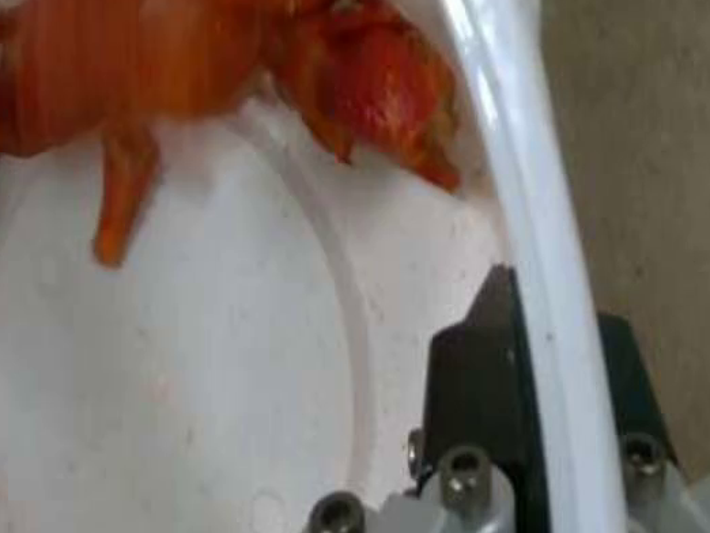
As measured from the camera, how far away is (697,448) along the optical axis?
649 mm

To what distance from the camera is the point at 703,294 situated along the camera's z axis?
643 millimetres

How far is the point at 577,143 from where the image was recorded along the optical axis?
2.256 feet

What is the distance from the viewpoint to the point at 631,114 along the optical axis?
65.8cm

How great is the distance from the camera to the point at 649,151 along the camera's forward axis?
0.654 m

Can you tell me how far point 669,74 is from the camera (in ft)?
2.086
